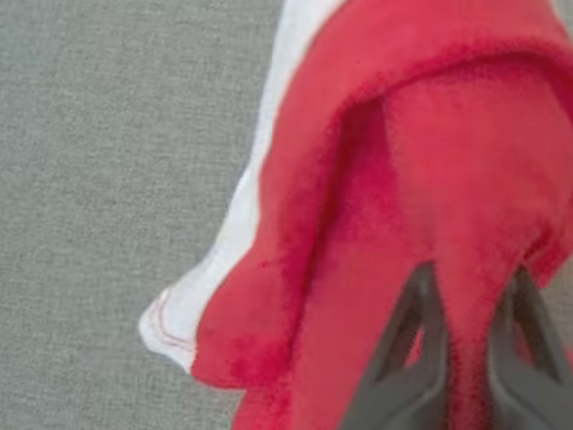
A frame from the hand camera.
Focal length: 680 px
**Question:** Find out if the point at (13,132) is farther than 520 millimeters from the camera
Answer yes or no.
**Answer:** no

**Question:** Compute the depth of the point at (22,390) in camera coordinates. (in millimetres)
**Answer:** 287 millimeters

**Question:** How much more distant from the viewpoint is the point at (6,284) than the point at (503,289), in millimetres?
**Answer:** 210 millimeters

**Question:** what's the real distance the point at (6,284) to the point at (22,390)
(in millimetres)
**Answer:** 41 millimeters

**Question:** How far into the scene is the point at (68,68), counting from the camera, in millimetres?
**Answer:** 308 millimeters

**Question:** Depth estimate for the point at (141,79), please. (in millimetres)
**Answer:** 295 millimeters

